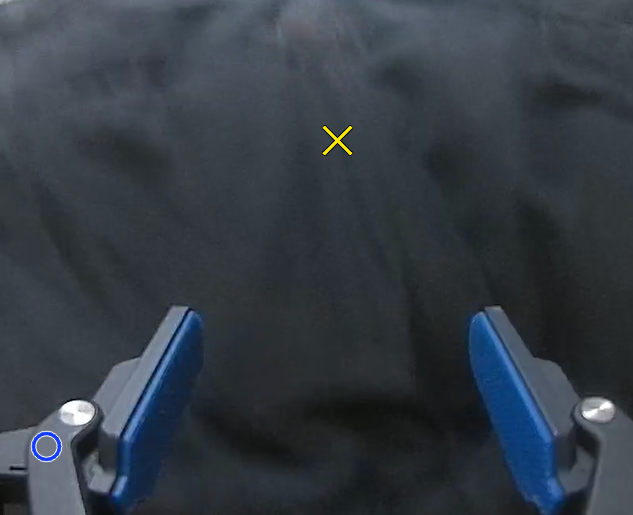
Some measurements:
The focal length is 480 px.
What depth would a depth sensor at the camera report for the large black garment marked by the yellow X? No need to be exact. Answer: 19 cm
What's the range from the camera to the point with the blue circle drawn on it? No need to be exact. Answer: 7 cm
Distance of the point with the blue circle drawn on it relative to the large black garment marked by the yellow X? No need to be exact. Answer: 16 cm
